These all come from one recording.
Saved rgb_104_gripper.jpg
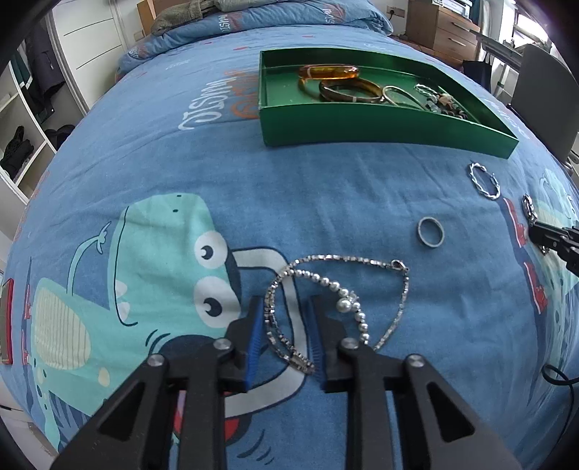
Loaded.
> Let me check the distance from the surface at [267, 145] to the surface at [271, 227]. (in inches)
2.8 inches
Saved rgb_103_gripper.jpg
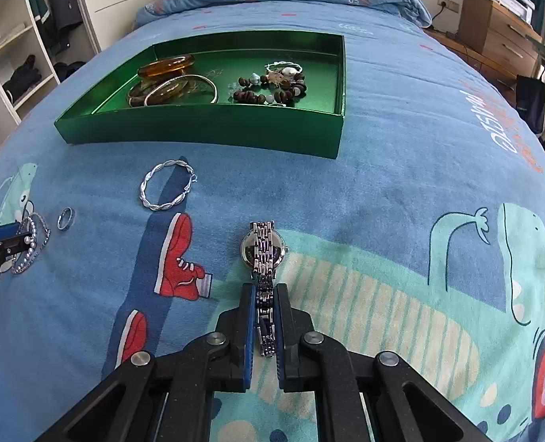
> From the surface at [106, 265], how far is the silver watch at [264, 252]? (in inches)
3.9 inches
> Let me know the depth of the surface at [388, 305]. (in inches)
4.2 inches
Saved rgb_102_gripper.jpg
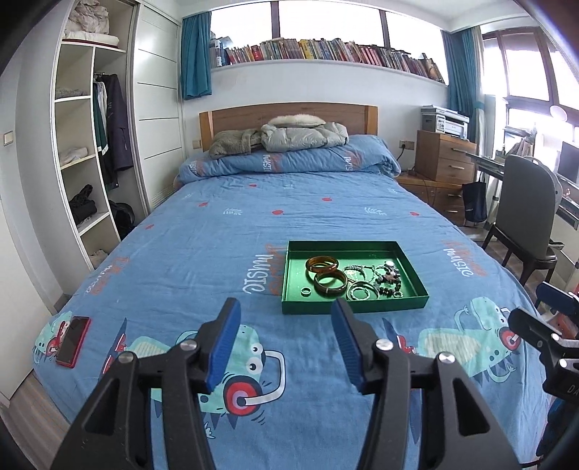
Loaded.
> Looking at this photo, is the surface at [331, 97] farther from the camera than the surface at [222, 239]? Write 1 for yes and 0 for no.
1
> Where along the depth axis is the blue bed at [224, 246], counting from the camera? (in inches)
25.0 inches
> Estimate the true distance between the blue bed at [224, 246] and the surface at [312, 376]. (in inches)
17.6 inches
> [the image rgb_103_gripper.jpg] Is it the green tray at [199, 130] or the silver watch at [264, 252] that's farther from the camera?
The green tray
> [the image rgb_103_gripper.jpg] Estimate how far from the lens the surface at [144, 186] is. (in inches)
5.9 inches
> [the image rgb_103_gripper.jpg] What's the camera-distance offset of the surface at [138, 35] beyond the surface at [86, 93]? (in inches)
16.2 inches
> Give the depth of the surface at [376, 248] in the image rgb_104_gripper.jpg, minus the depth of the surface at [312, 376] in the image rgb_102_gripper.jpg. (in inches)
-7.1 inches
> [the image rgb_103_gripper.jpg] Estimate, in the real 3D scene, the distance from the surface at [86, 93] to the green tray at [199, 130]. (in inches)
8.2 inches
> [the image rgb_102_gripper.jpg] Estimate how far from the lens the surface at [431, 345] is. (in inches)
12.3 inches
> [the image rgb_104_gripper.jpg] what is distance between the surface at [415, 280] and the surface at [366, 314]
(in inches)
1.4 inches
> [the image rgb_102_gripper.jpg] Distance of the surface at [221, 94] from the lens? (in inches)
63.2 inches
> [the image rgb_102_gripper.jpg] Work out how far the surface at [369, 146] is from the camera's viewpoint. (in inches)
56.0 inches
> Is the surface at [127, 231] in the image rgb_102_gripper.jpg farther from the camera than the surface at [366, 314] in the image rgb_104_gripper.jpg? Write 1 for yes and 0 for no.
1
